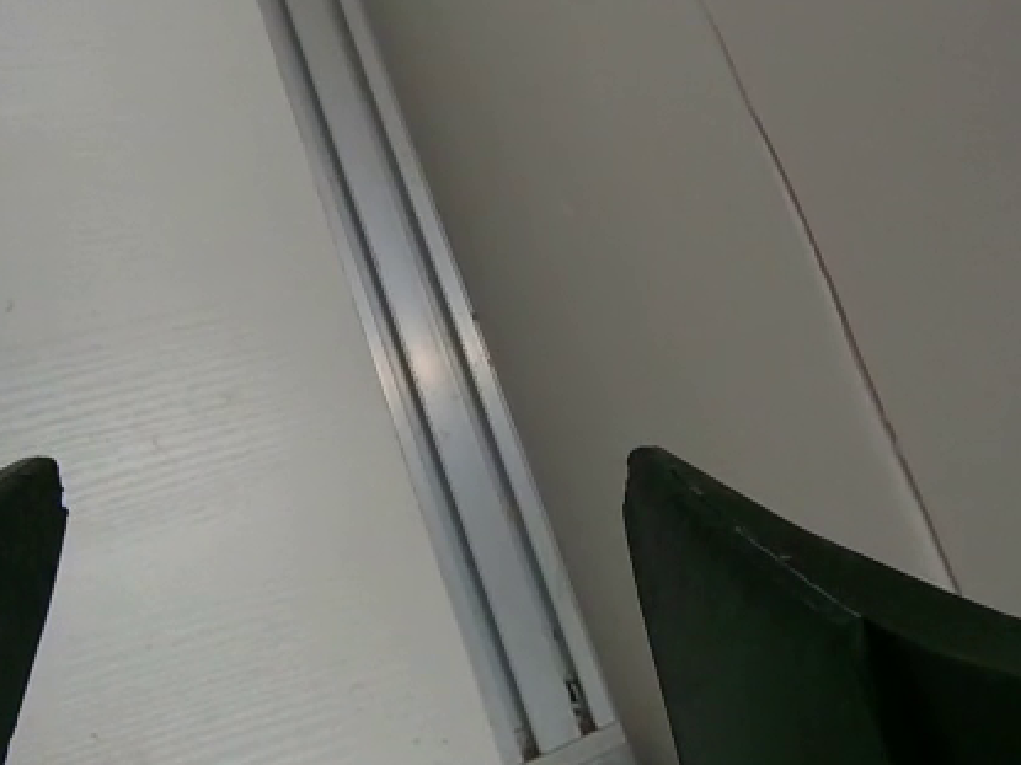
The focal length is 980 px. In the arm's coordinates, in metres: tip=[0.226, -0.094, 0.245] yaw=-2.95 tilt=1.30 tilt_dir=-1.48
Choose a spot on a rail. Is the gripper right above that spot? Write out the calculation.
Rail: pixel (397, 316)
Going straight down, the gripper lands at: (146, 641)
Offset right in the image: about 0.102 m
Offset up in the image: about 0.148 m
Image right, in the arm's axes = (cos(yaw), sin(yaw)) = (cos(-2.95), sin(-2.95)) = (-0.982, -0.190)
Image up, in the arm's axes = (-sin(yaw), cos(yaw)) = (0.190, -0.982)
Move = offset right * image right + offset up * image up = 0.102 * (-0.982, -0.190) + 0.148 * (0.190, -0.982) = (-0.072, -0.165) m
Goal = tip + move = (0.226, -0.094) + (-0.072, -0.165) = (0.154, -0.259) m
Length of the move = sqrt((-0.072)^2 + (-0.165)^2) = 0.180 m
Lined up (within 0.02 m)? 0.180 >= 0.02, so no
